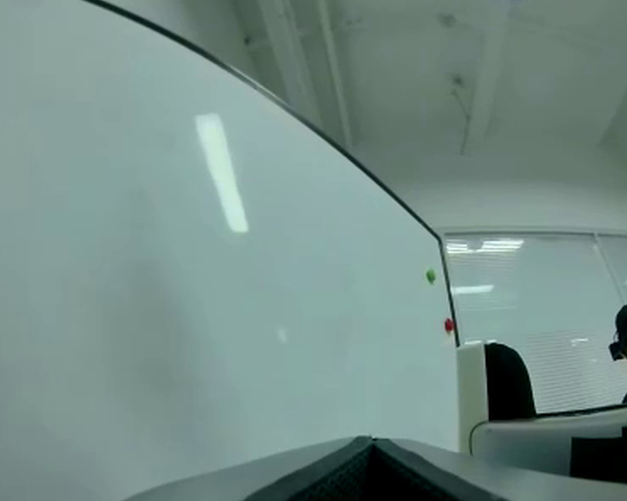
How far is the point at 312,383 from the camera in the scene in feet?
0.753

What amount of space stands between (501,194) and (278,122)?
1893mm

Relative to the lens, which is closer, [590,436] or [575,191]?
[590,436]

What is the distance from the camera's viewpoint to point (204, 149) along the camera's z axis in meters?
0.285

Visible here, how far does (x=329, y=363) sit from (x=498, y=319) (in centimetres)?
149.3

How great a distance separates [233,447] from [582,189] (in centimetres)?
265.3

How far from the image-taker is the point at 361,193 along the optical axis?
46.9 centimetres

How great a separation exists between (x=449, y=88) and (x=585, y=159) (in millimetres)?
1423

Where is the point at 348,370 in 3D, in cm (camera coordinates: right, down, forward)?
(3.6, 13.5, 26.4)

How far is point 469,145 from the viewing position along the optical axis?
1.940 meters

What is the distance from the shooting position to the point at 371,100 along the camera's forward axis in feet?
6.573

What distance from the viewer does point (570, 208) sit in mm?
1382

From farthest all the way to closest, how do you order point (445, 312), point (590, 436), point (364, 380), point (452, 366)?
point (445, 312), point (452, 366), point (364, 380), point (590, 436)

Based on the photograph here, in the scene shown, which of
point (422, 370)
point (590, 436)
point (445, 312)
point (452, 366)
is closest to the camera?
point (590, 436)

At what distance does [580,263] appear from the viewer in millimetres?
1194

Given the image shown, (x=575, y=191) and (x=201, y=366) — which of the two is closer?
(x=201, y=366)

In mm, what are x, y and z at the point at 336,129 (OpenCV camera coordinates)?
(162, -1025, 2137)

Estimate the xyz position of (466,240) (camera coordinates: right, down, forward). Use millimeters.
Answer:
(1024, -110, 1558)

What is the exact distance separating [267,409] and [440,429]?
31.9 centimetres

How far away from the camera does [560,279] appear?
1.203 m

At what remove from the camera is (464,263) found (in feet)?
4.864

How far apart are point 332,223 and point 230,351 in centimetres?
23.0

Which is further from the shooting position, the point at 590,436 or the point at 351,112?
the point at 351,112
